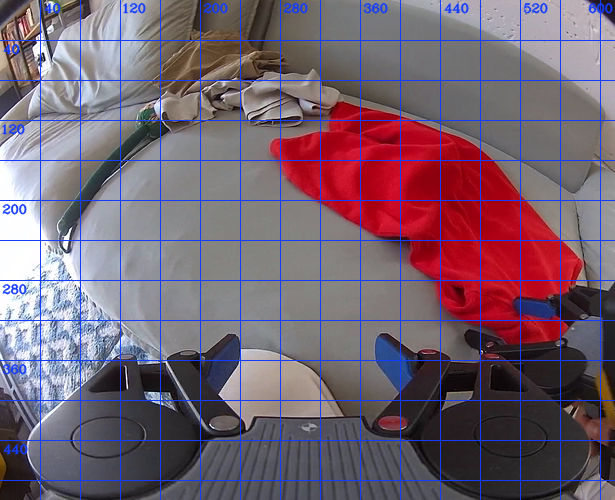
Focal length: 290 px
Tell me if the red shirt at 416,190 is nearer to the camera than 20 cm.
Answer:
No
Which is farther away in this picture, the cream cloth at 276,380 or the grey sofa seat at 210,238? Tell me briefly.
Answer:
Farther: the grey sofa seat
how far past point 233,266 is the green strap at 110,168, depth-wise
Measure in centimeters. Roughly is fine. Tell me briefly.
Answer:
12 cm more distance.
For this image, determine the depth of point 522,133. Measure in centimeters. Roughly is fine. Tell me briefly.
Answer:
About 47 cm from the camera.
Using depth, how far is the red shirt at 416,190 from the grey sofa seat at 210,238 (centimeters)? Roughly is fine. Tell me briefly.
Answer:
It's about 24 cm.
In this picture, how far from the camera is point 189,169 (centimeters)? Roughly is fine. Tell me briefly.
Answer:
It's 38 cm away.
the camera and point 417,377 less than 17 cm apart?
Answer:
Yes
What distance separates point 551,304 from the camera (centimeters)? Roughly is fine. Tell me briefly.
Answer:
Somewhere near 19 cm.
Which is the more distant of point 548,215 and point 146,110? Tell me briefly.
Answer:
Point 146,110 is deeper.
